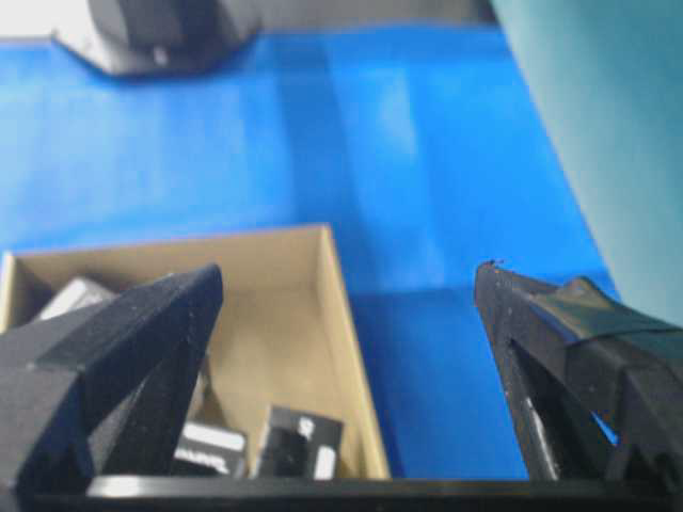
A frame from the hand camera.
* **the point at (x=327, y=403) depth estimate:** 18.8 in.
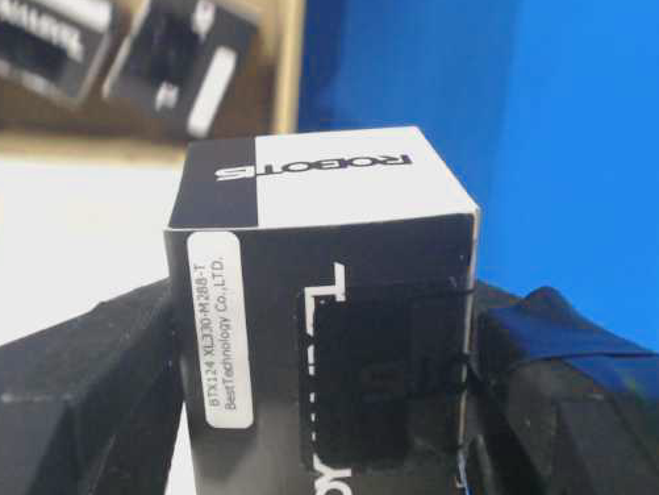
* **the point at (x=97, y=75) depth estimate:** 15.9 in.
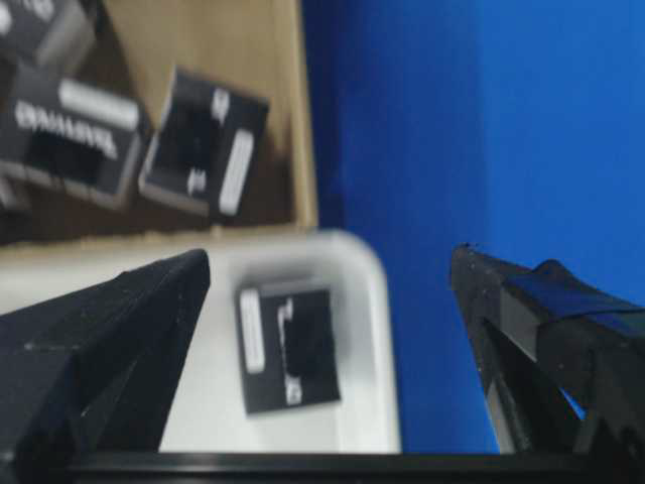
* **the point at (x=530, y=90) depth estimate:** 15.8 in.
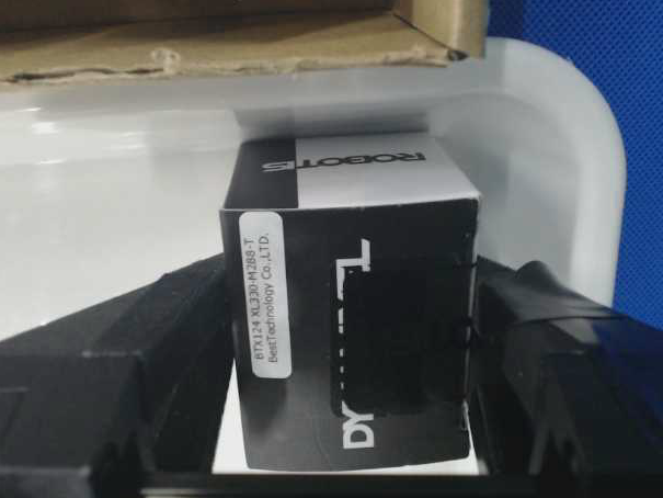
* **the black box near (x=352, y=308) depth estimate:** 4.8 in.
